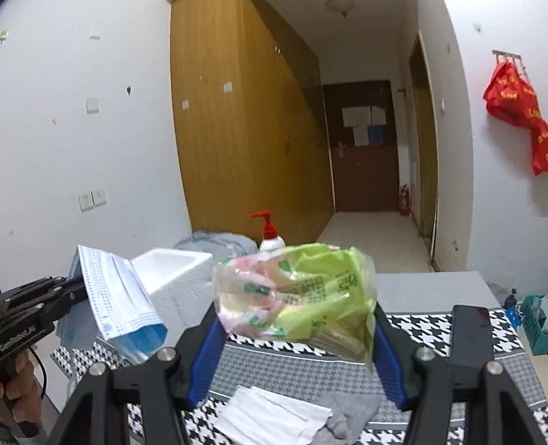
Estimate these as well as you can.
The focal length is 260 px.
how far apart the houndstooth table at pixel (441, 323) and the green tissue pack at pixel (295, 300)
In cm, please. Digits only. 42
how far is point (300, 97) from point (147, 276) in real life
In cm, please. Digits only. 260
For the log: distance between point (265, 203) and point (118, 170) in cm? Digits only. 99
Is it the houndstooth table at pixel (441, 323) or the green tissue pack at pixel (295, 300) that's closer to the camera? green tissue pack
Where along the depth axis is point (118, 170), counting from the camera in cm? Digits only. 127
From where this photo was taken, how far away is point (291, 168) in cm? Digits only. 223
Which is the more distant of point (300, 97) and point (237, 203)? point (300, 97)
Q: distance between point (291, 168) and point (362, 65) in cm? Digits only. 242
